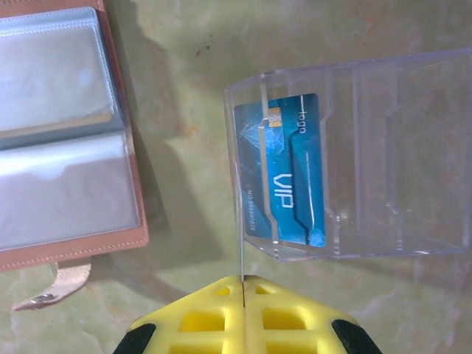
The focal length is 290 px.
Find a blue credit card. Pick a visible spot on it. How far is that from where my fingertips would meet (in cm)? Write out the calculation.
Where the fingertips would meet: at (243, 289), depth ≈ 9.3 cm
Blue credit card: at (292, 176), depth ≈ 16.1 cm
Ahead = object depth - fingertip depth = 16.1 - 9.3 = 6.8 cm
Right of the fingertips ≈ 2.9 cm
Down from the fingertips ≈ -3.7 cm
Straight-line distance = √(ahead² + right² + down²) = √(6.8² + 2.9² + (-3.7)²) = 8.3 cm
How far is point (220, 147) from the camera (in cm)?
19.4
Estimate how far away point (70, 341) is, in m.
0.205
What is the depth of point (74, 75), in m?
0.166
